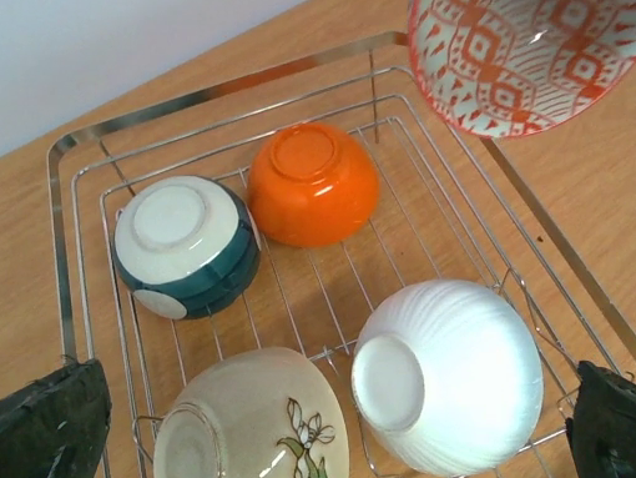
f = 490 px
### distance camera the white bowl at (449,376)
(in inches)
Roughly 10.0 inches.

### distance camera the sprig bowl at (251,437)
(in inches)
Roughly 9.6 inches.

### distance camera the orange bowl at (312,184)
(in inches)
Roughly 14.9 inches.

